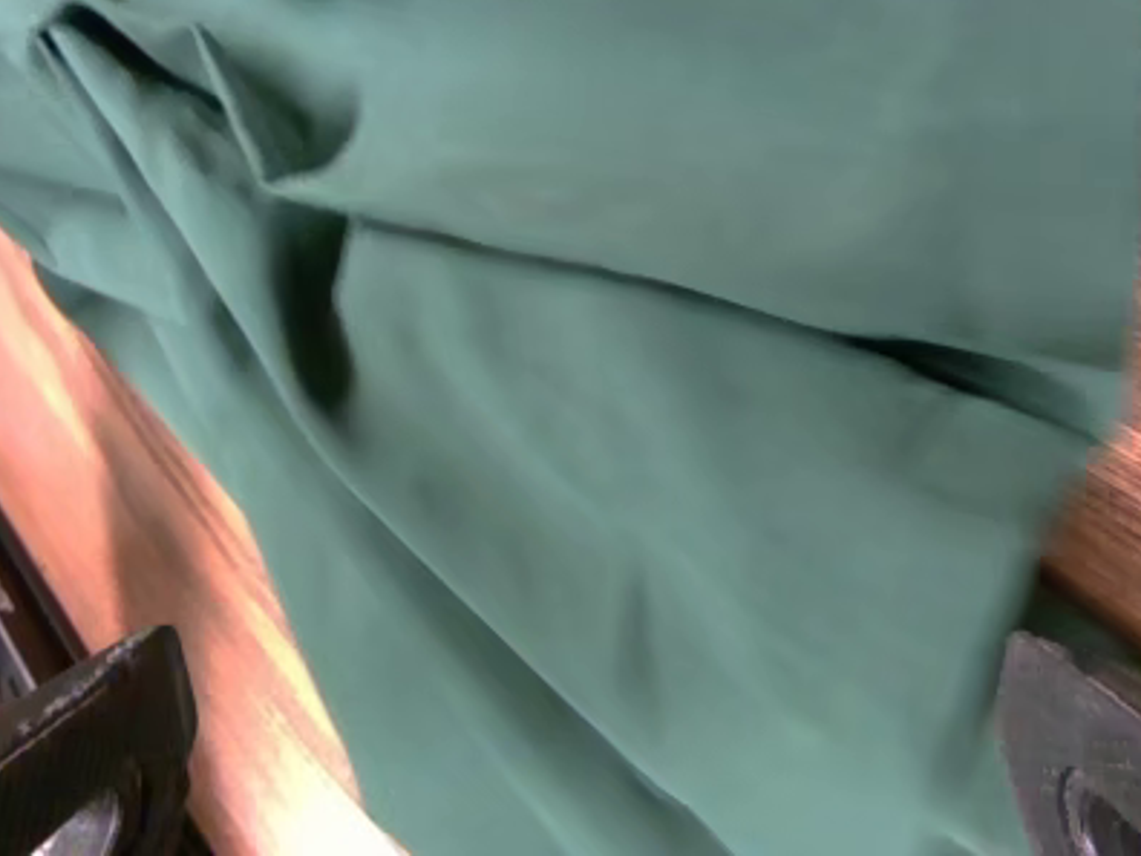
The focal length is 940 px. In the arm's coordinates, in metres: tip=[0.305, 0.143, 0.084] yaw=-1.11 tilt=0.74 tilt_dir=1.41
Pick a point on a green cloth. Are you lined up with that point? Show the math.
Green cloth: at (557, 159)
Spot straight below the gripper: (912, 526)
Gap right in the picture ≈ -0.074 m
Gap up in the picture ≈ 0.069 m
Picture right, in the arm's axes = (cos(yaw), sin(yaw)) = (cos(-1.11), sin(-1.11)) = (0.445, -0.896)
Picture up, in the arm's axes = (-sin(yaw), cos(yaw)) = (0.896, 0.445)
Move = gap right × picture right + gap up × picture up = -0.074 × (0.445, -0.896) + 0.069 × (0.896, 0.445) = (0.029, 0.097) m
Target = tip + move = (0.305, 0.143) + (0.029, 0.097) = (0.334, 0.240) m
Distance to move = √(0.029² + 0.097²) = 0.101 m
Lined up (within 0.02 m)? 0.101 ≥ 0.02, so no
